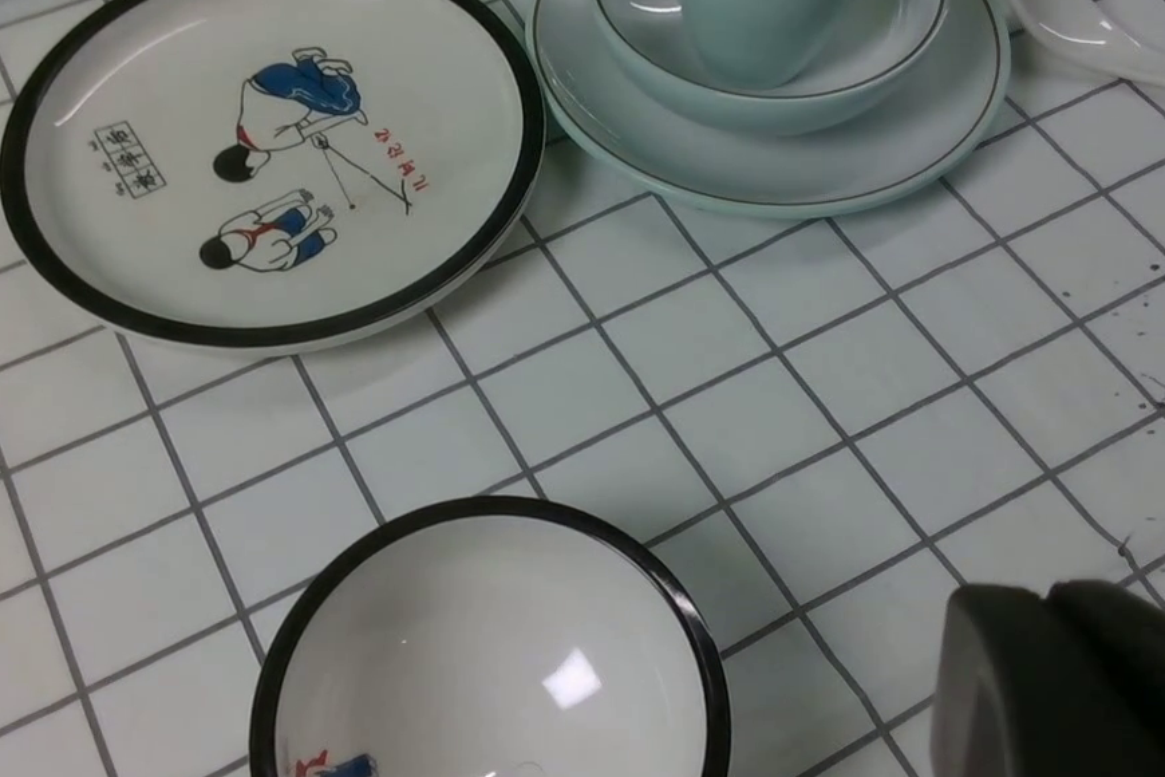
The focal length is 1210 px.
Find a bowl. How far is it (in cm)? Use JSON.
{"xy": [490, 690], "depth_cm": 33.4}
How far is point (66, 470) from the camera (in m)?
0.38
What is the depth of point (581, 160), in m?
0.46
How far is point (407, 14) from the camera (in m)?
0.47
